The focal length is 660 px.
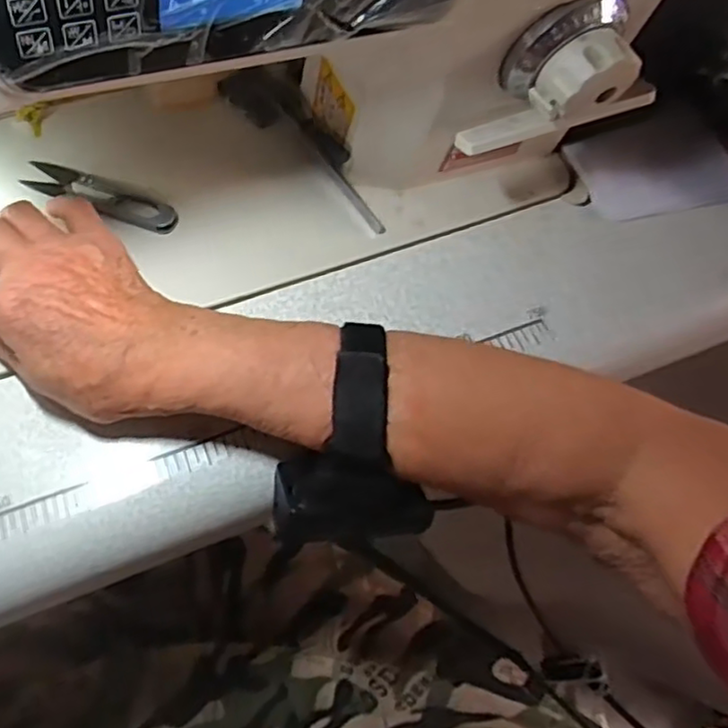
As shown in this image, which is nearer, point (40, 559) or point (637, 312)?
point (40, 559)

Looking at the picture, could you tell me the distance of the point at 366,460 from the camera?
0.300m

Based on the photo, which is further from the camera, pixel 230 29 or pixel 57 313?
pixel 57 313

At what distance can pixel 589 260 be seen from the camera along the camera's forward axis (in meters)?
0.422

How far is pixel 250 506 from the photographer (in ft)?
1.118

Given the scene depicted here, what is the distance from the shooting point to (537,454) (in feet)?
0.993

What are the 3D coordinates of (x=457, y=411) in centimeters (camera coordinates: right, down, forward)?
(3.4, 1.6, 30.0)

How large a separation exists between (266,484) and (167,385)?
0.077 m

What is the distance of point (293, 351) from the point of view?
0.982 ft

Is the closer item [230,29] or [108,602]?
[230,29]

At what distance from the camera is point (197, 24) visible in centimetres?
22.2

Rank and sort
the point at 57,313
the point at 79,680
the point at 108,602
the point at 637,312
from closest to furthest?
the point at 57,313, the point at 637,312, the point at 79,680, the point at 108,602

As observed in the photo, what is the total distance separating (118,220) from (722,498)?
300 mm

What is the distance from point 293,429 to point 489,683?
0.917 ft

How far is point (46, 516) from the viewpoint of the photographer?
302 mm

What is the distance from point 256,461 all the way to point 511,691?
262mm

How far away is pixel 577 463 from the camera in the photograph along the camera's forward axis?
302 millimetres

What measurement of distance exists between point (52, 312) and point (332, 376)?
0.130 meters

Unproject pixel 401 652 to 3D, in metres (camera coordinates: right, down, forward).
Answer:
(0.015, 0.186, 0.510)

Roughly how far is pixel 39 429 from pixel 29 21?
0.654 feet

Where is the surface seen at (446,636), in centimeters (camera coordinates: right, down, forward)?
(4.5, 17.6, 51.8)

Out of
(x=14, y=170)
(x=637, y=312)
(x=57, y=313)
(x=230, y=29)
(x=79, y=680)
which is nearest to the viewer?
(x=230, y=29)

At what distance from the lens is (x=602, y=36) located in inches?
12.59
